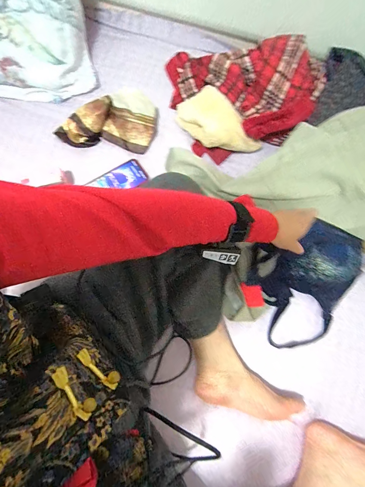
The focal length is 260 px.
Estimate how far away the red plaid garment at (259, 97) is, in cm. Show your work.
Edges: (170, 107), (325, 82)
True span ≈ 38.7 cm
Apparent span = √((325 - 170)² + (107 - 82)²) = 157 px
Depth = focal length × true span / apparent span = 260 × 38.7 / 157 = 64.1 cm
